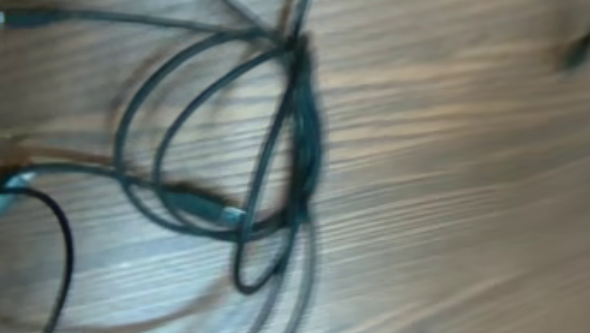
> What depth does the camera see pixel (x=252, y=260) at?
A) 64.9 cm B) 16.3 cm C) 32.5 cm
C
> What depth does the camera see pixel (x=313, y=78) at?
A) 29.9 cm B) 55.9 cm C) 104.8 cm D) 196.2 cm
A
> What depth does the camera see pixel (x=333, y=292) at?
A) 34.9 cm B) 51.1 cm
A
